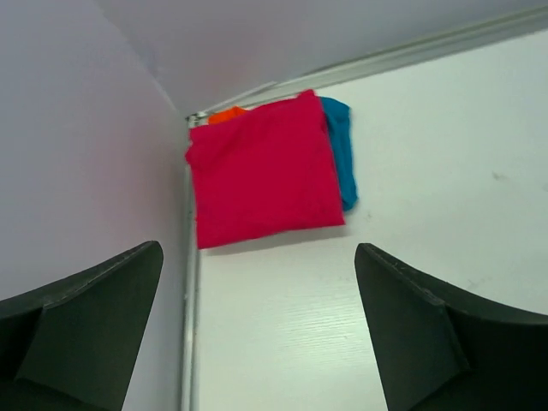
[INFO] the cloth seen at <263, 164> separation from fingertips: 38.5 centimeters.
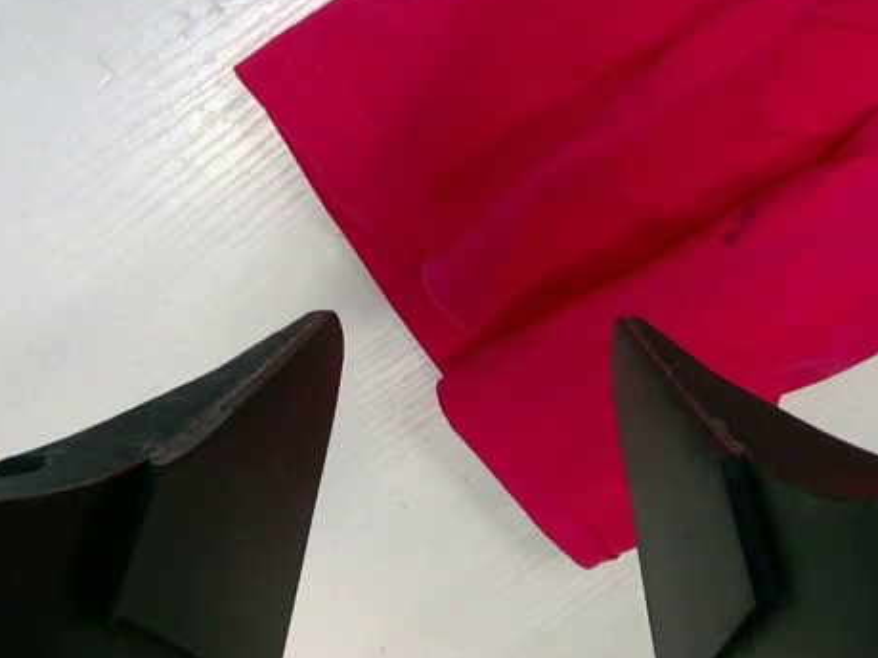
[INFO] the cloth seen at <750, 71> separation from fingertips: 14.6 centimeters.
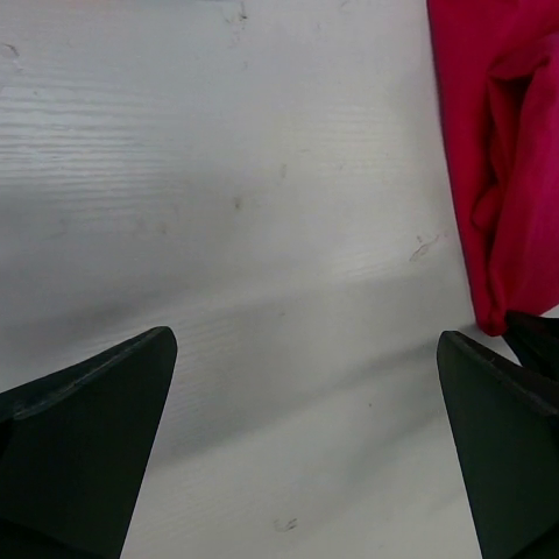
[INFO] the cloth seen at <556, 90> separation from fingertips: 20.3 centimeters.
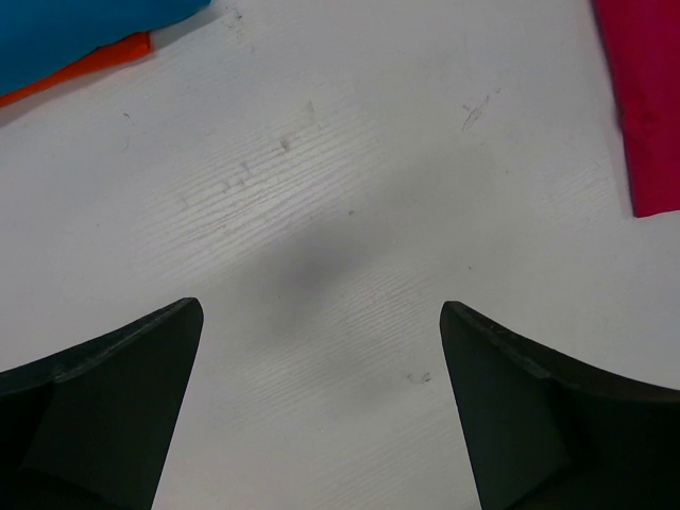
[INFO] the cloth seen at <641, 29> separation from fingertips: 29.5 centimeters.
